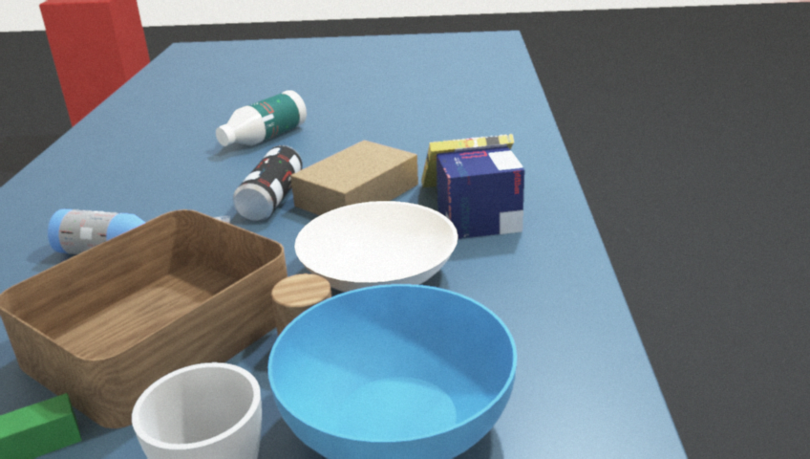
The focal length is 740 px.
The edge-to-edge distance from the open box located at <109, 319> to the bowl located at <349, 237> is 1.9 cm.
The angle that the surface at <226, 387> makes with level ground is 83°.
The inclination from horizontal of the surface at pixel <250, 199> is 90°.
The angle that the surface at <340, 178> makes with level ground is 0°.
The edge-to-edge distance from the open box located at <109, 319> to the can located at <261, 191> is 10.6 cm.
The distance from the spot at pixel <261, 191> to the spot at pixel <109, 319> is 24.4 cm.
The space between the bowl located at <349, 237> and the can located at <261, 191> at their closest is 10.4 cm.
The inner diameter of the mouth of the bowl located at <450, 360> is 18.9 cm.
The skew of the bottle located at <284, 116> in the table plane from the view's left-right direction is 51°.
